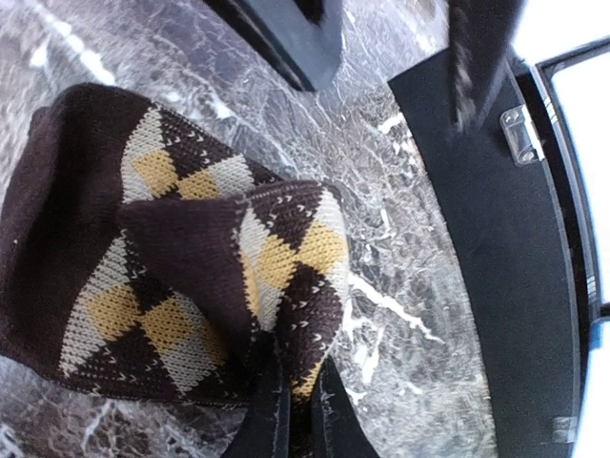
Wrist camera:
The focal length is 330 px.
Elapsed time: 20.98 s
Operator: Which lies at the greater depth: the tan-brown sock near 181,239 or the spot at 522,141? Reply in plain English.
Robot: Given the tan-brown sock near 181,239 and the spot at 522,141, the farther one from the lens is the spot at 522,141.
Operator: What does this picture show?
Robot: A dark brown knitted item with a yellow and grey diamond pattern, probably a sock, lies folded on a grey marble-look surface with black gripper parts around it.
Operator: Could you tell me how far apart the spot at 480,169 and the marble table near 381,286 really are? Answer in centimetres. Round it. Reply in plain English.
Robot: Between the spot at 480,169 and the marble table near 381,286, the distance is 9cm.
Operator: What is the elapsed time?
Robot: The elapsed time is 20.98 s.
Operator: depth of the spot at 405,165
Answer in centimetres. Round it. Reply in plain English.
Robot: The spot at 405,165 sits 18cm from the camera.
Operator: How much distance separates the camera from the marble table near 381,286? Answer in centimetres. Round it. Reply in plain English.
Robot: From the viewpoint of this photo, the marble table near 381,286 is 15cm away.
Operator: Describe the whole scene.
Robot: A dark brown knitted item, likely a sock, with yellow and pale grey diamonds lies on a grey surface with white marble-like veins. Black gripper parts reach in from the top and bottom edges, and the lower ones are at the fabric. On the right is a black panel with a small metallic fitting, next to a bright area.
